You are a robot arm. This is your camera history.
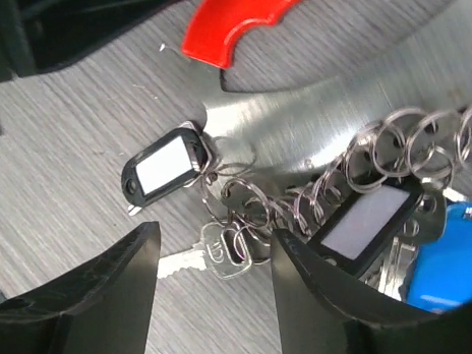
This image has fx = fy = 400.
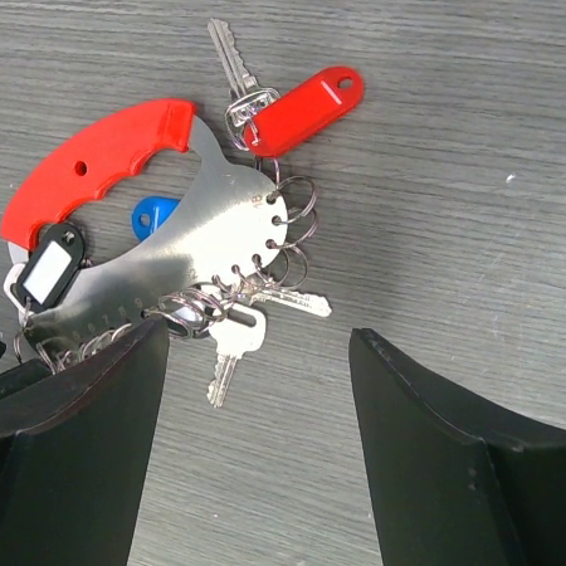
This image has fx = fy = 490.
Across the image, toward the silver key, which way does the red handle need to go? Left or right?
right
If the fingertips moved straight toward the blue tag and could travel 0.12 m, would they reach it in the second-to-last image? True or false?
true
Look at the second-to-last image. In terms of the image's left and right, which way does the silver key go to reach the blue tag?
right
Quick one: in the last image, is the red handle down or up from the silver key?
up
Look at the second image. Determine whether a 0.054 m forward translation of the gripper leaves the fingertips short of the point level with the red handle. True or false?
true
